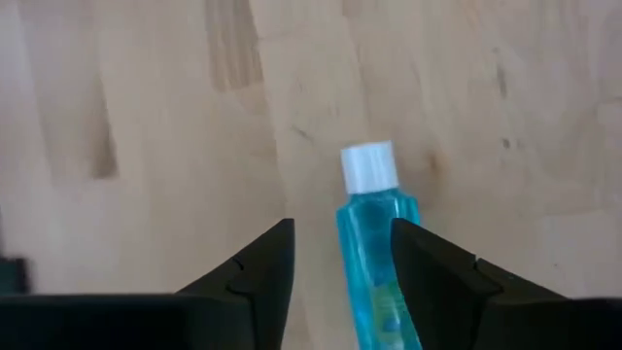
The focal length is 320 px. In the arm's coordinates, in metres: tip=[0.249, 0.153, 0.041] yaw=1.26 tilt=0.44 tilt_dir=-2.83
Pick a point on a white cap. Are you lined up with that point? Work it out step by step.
White cap: at (367, 161)
Going straight down, the gripper lands at: (352, 221)
Gap right in the image ≈ 0.006 m
Gap up in the image ≈ 0.025 m
Image right, in the arm's axes = (cos(yaw), sin(yaw)) = (cos(1.26), sin(1.26)) = (0.306, 0.952)
Image up, in the arm's axes = (-sin(yaw), cos(yaw)) = (-0.952, 0.306)
Move = gap right × image right + gap up × image up = 0.006 × (0.306, 0.952) + 0.025 × (-0.952, 0.306) = (-0.022, 0.013) m
Goal = tip + move = (0.249, 0.153) + (-0.022, 0.013) = (0.227, 0.166) m
Distance to move = √((-0.022)² + 0.013²) = 0.026 m
Lined up (within 0.02 m)? 0.026 ≥ 0.02, so no
